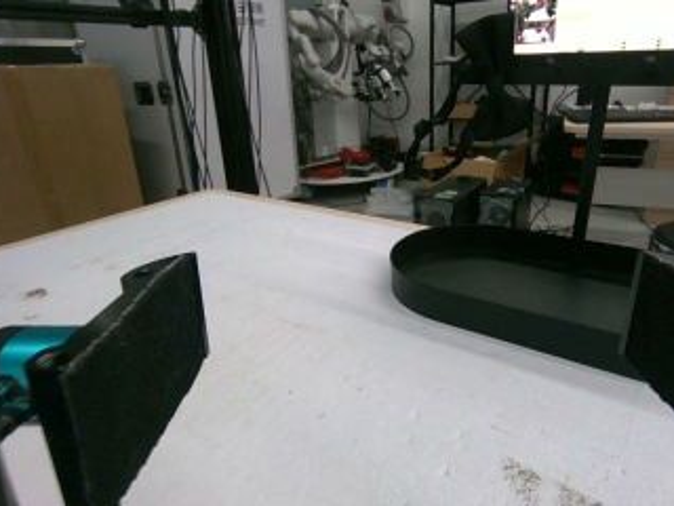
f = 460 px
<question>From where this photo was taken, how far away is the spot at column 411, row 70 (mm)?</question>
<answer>It's roughly 3302 millimetres from the lens.</answer>
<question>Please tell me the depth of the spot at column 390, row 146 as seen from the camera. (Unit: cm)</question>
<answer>Estimated at 329.9 centimetres.</answer>
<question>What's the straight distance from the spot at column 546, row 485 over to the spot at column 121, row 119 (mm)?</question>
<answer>It's about 2031 millimetres.</answer>
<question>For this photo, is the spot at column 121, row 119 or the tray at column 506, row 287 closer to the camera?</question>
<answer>The tray at column 506, row 287 is closer.</answer>
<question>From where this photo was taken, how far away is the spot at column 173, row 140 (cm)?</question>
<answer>Approximately 212.6 centimetres.</answer>
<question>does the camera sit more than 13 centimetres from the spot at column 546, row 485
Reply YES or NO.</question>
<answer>YES</answer>
